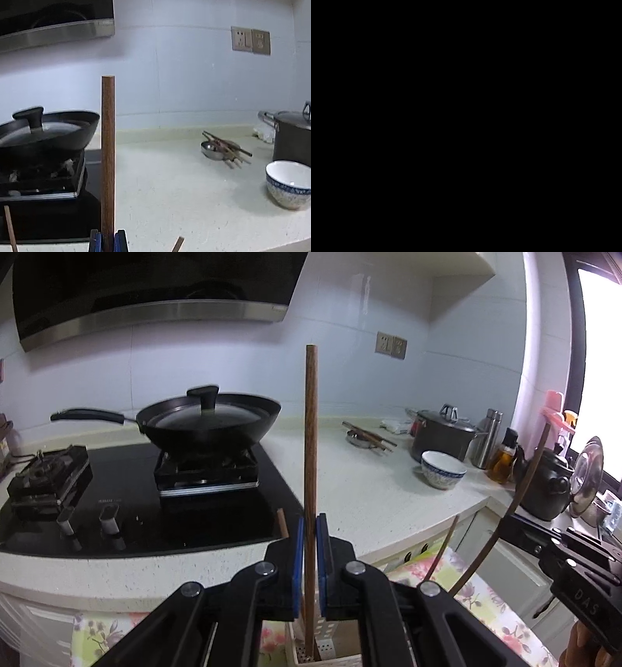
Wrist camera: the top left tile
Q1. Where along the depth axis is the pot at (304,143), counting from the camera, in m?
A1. 0.526 metres.

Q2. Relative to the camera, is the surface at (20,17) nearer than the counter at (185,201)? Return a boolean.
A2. False

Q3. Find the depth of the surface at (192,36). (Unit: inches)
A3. 33.8 inches.

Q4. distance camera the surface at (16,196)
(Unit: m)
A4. 0.491 metres.

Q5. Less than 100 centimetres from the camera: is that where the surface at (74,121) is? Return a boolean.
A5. True

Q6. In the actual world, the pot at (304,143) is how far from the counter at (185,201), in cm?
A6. 31.8 centimetres.

